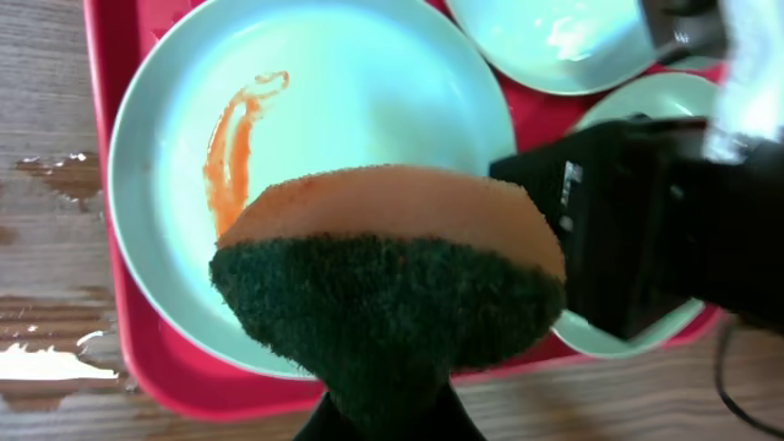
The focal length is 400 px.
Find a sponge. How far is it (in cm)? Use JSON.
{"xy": [387, 263], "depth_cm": 6.2}
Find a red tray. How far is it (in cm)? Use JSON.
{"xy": [197, 385], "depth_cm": 19.3}
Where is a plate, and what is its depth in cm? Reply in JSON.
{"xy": [341, 83], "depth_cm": 18.7}
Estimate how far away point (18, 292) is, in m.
0.168
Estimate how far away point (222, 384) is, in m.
0.199
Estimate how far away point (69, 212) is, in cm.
16.7
